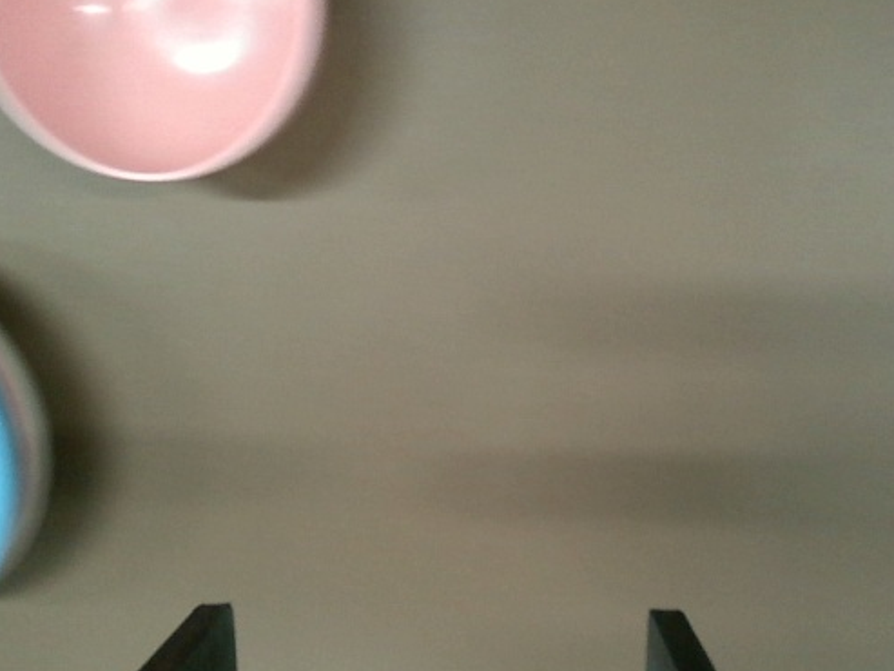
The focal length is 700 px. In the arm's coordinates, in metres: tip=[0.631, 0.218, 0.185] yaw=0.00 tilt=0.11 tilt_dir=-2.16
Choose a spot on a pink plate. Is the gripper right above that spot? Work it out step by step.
Pink plate: pixel (149, 55)
Spot straight below the gripper: (491, 412)
Error right in the picture ~ -0.150 m
Error up in the picture ~ 0.168 m
Picture right, in the arm's axes = (cos(yaw), sin(yaw)) = (cos(0.00), sin(0.00)) = (1.000, 0.000)
Picture up, in the arm's axes = (-sin(yaw), cos(yaw)) = (0.000, 1.000)
Move = error right * picture right + error up * picture up = -0.150 * (1.000, 0.000) + 0.168 * (0.000, 1.000) = (-0.150, 0.168) m
Target = tip + move = (0.631, 0.218) + (-0.150, 0.168) = (0.481, 0.386) m
Length of the move = sqrt((-0.150)**2 + 0.168**2) = 0.225 m
Lined up (within 0.02 m)? 0.225 >= 0.02, so no
